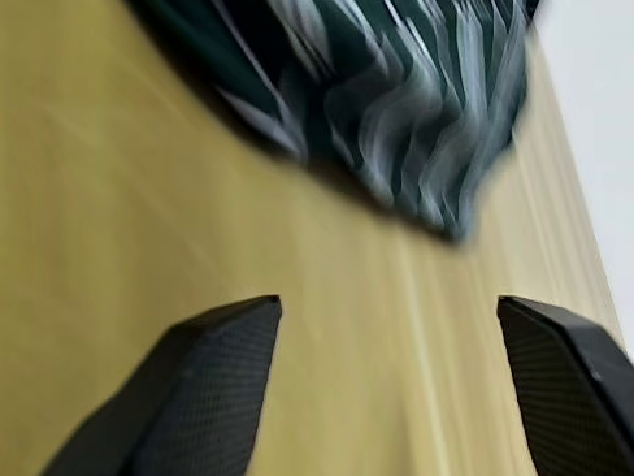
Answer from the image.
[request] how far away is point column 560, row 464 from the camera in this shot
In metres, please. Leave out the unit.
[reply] 0.062
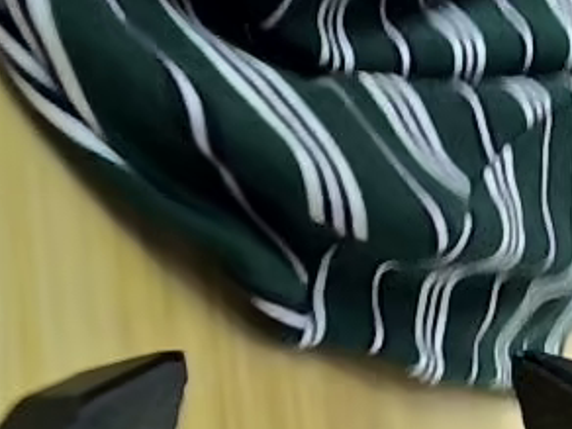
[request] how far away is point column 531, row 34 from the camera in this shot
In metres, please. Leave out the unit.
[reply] 0.186
